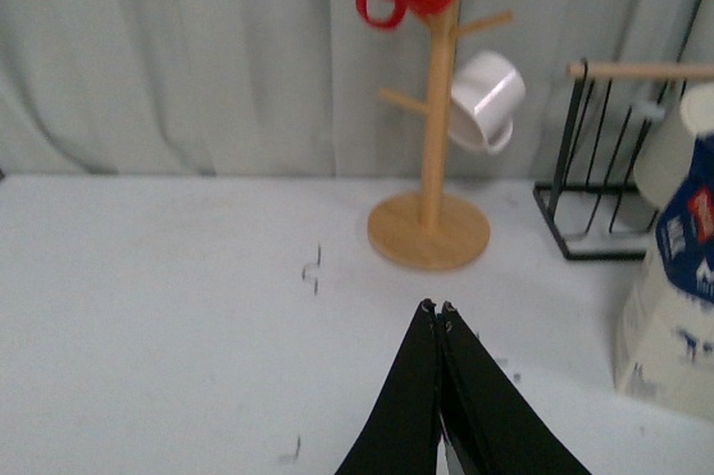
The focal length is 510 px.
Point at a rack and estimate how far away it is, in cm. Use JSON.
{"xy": [594, 136], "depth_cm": 55.6}
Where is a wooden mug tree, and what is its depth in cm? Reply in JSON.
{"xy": [426, 229], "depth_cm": 51.9}
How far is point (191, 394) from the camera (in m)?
0.374
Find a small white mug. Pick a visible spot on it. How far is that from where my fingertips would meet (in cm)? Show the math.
Where the fingertips would meet: at (424, 306), depth ~ 10.2 cm
Small white mug: at (489, 87), depth ~ 46.3 cm
Forward = object depth - fingertip depth = 46.3 - 10.2 = 36.1 cm
Right of the fingertips ~ 9.0 cm
Down from the fingertips ~ -12.2 cm
Total distance = sqrt(forward**2 + right**2 + down**2) = sqrt(36.1**2 + 9.0**2 + (-12.2)**2) = 39.2 cm
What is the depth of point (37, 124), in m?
0.569
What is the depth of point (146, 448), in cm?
33.8
